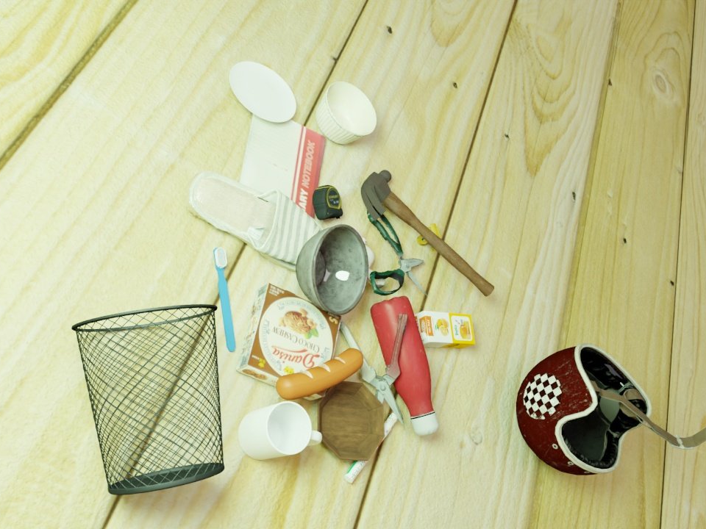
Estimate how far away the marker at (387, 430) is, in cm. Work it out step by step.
Edges: (396, 414), (346, 481)
Actual size parallel to the image plane: about 13.8 cm
Apparent size = sqrt((396 - 346)^2 + (481 - 414)^2) = 84 px
Focal length: about 670 px
Depth = focal length * actual size / apparent size = 670 * 13.8 / 84 = 110.1 cm
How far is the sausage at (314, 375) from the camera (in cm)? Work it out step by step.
Edges: (278, 394), (363, 359)
Actual size parallel to the image plane: about 14.2 cm
Apparent size = sqrt((363 - 278)^2 + (394 - 359)^2) = 92 px
Depth = focal length * actual size / apparent size = 670 * 14.2 / 92 = 103.4 cm
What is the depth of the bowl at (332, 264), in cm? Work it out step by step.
Edges: (337, 224), (337, 316)
Actual size parallel to the image plane: about 14.9 cm
Apparent size = 316 - 224 = 92 px
Depth = focal length * actual size / apparent size = 670 * 14.9 / 92 = 108.5 cm
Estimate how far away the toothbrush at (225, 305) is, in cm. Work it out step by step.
Edges: (219, 247), (229, 351)
Actual size parallel to the image plane: about 16.3 cm
Apparent size = sqrt((229 - 219)^2 + (351 - 247)^2) = 104 px
Depth = focal length * actual size / apparent size = 670 * 16.3 / 104 = 105.0 cm
